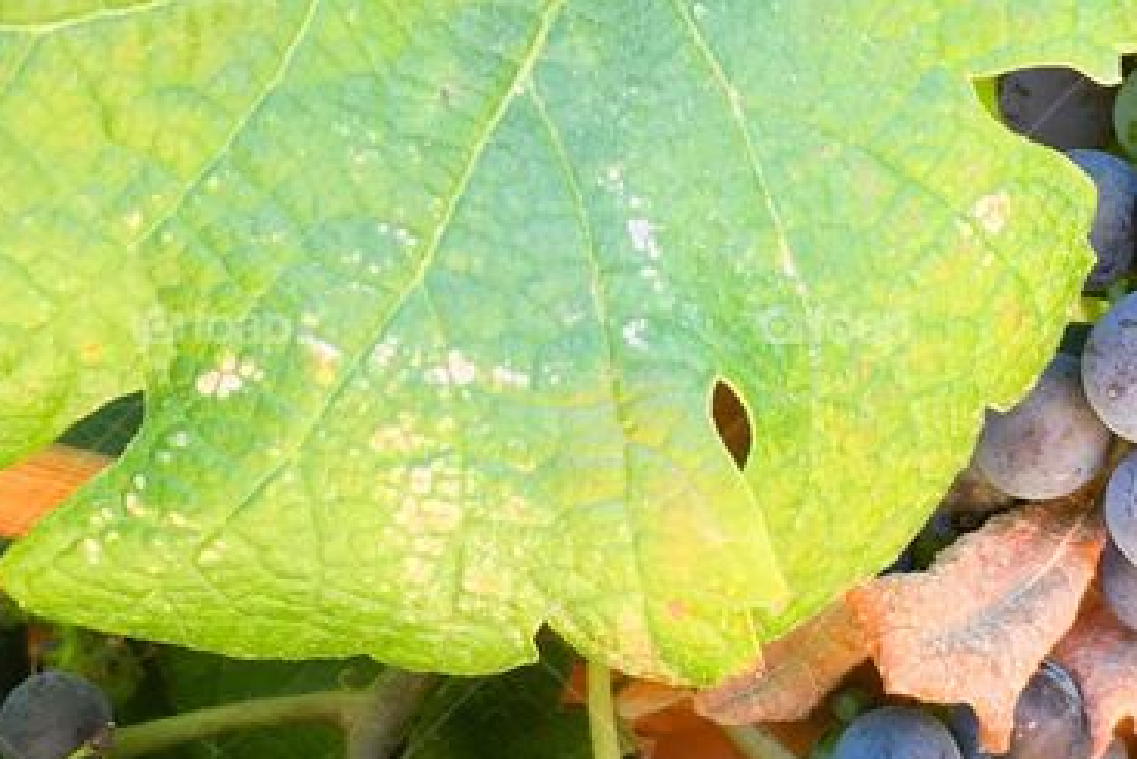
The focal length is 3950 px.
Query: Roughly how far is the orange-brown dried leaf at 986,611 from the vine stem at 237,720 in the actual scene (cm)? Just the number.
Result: 7
